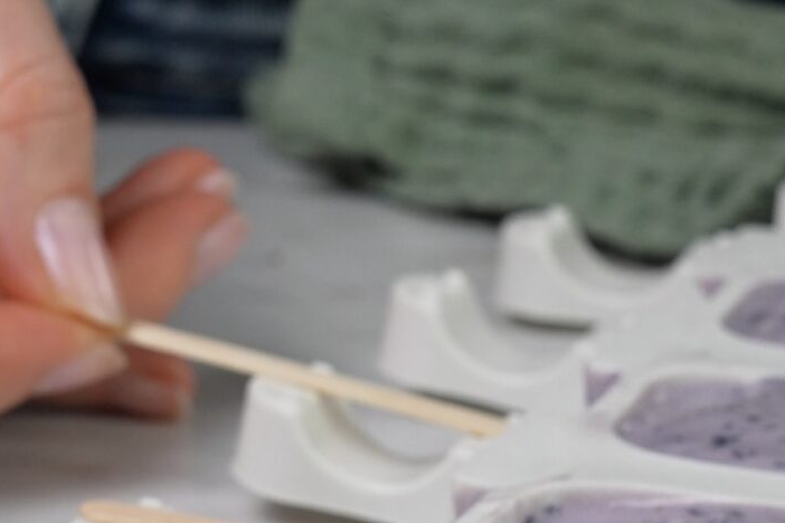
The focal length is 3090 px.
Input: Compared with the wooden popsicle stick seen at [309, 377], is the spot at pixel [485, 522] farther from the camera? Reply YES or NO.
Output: NO.
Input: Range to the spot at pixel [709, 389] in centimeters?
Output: About 49 cm.
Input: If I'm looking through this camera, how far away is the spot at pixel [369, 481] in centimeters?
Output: About 51 cm.
